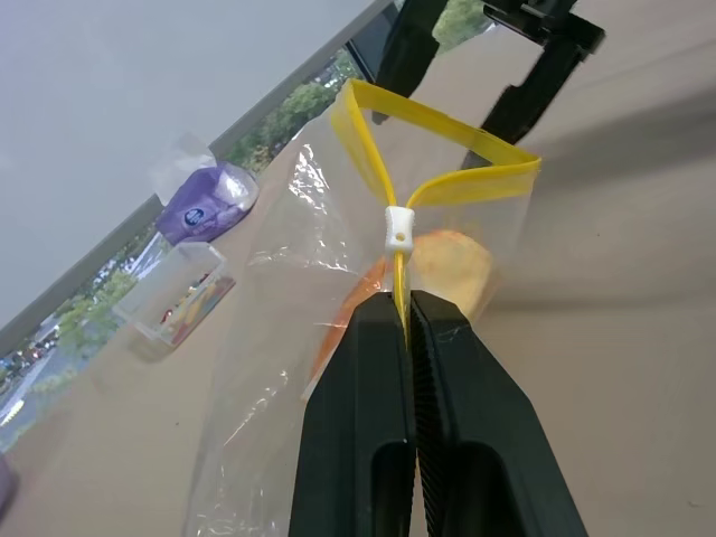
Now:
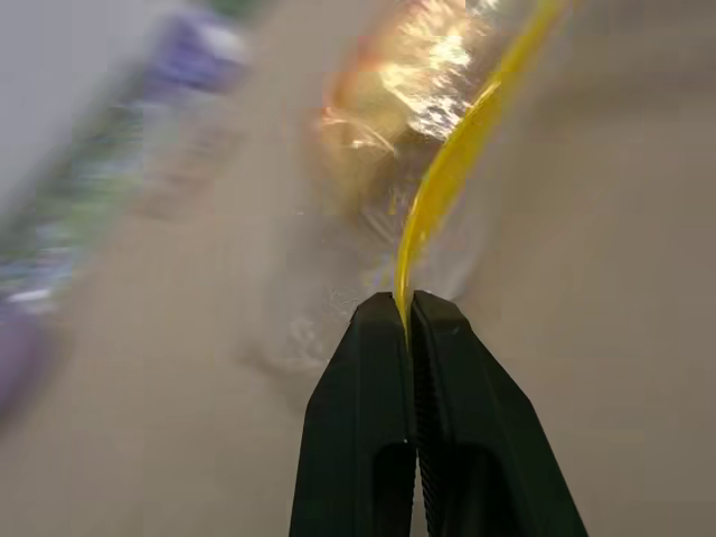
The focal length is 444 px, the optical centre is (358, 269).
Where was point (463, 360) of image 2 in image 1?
on the gripper
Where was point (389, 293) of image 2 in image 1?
on the gripper
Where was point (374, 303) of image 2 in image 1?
on the gripper
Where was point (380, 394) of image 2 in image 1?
on the gripper
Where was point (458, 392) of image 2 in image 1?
on the gripper
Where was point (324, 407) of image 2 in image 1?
on the gripper
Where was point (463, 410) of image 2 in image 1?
on the gripper
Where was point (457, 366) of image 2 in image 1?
on the gripper
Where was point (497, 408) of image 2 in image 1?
on the gripper
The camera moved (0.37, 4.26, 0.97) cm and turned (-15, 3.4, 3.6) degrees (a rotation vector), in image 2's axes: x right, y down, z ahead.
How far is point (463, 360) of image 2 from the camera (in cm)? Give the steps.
In image 1: it moves with the camera, so can't triangulate
Depth by eye ≈ 7.0 cm
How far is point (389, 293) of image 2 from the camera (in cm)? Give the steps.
In image 1: it moves with the camera, so can't triangulate
Depth by eye ≈ 9.0 cm
